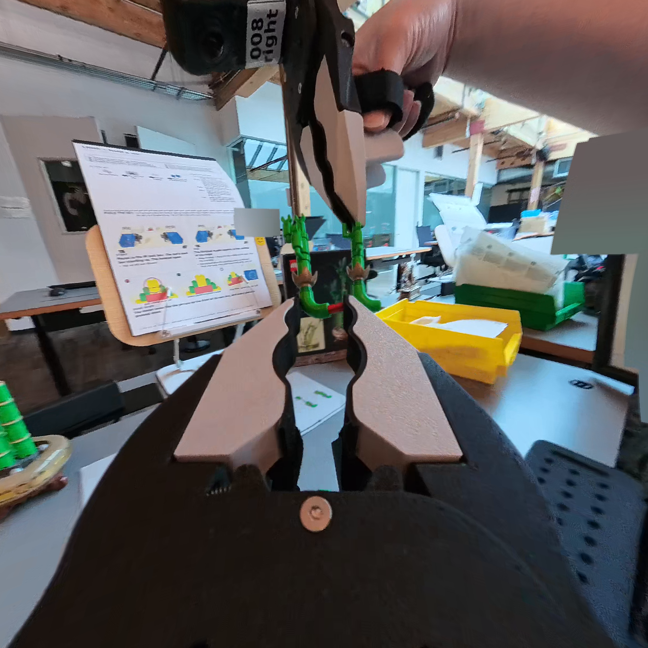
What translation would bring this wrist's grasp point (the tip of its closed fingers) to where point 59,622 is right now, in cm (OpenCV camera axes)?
(-4.0, 6.0, -11.1)

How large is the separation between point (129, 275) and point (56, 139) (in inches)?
168.83

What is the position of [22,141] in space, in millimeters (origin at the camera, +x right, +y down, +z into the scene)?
(-3361, -2037, 3030)

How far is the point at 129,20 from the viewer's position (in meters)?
2.931

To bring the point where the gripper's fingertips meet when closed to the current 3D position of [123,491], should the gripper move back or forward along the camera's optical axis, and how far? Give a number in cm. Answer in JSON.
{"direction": "back", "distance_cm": 9.5}

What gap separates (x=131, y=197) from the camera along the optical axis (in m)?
0.519

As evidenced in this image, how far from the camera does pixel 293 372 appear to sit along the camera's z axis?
2.068ft

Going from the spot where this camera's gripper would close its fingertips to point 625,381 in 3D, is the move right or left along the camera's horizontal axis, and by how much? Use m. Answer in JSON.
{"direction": "right", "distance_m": 0.550}

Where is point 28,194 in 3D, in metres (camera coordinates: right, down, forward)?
(-3.438, -1.500, 3.160)

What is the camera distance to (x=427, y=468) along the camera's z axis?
0.061 m

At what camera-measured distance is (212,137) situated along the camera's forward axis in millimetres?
4200

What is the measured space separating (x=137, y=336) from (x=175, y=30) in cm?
45.6

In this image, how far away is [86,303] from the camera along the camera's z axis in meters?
1.355

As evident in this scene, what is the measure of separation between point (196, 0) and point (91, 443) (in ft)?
1.830

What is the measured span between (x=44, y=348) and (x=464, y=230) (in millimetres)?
2163

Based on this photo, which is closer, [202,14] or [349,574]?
[349,574]

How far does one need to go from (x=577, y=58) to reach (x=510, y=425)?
1.425 ft

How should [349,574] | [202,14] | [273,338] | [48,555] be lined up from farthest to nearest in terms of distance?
[48,555] > [202,14] > [273,338] > [349,574]

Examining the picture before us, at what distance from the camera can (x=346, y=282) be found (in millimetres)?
629

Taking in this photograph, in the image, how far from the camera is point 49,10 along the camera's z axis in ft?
9.477

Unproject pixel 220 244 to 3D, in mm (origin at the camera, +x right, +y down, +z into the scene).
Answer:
(-227, -174, 598)

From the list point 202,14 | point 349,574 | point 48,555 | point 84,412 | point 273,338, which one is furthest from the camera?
point 84,412

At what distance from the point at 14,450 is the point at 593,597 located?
0.609 m

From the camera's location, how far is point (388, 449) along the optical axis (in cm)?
6.5

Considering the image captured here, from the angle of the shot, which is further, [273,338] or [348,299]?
[348,299]

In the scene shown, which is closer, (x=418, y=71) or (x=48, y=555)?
(x=418, y=71)

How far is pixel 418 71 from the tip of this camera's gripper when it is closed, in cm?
20.2
